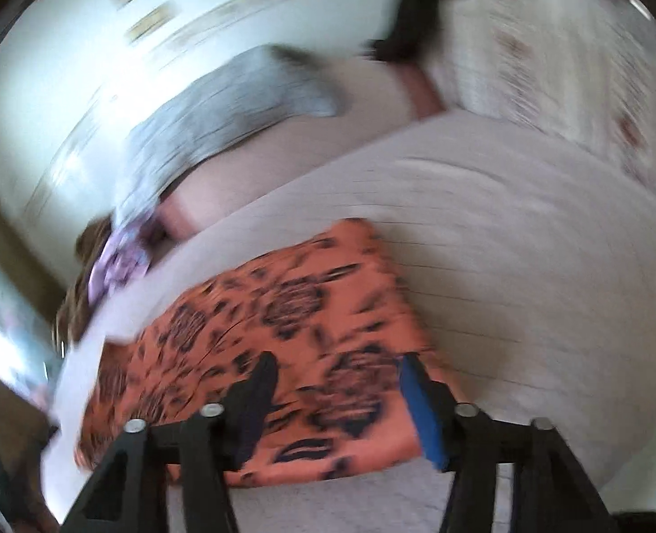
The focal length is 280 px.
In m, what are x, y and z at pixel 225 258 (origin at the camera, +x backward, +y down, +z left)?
(-0.445, -0.015, 0.173)

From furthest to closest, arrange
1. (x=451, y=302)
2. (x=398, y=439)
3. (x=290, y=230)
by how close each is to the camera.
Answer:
(x=290, y=230) > (x=451, y=302) > (x=398, y=439)

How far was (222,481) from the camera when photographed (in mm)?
46

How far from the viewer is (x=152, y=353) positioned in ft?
1.005

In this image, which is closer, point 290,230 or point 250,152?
point 290,230

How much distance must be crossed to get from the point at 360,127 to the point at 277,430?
2.024ft

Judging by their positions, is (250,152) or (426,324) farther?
(250,152)

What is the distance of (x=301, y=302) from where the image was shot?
248 mm

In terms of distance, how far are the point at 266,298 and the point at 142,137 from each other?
681 millimetres

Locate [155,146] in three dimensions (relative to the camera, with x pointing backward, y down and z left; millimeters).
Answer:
(-518, -290, 410)

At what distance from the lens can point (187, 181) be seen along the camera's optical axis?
1.956ft

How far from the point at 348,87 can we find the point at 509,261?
546 millimetres

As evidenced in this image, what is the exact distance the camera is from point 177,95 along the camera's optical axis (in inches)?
23.89

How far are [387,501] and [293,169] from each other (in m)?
0.629

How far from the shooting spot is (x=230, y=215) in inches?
23.96

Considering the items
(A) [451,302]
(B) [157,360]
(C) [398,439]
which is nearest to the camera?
(C) [398,439]

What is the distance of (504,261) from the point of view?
8.24 inches

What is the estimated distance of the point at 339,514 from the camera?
12.1 cm

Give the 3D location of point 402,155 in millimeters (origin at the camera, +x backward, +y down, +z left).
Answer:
(-456, -202, -132)

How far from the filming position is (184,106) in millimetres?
554

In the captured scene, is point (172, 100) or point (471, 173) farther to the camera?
point (172, 100)

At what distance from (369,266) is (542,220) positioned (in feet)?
0.629

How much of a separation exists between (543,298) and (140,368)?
46.4 cm
